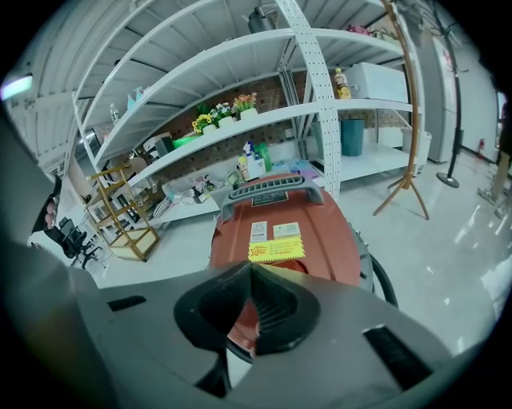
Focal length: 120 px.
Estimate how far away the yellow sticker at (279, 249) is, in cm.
13.5
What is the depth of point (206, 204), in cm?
87.9
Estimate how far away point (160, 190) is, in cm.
126.4
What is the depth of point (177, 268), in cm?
70.5
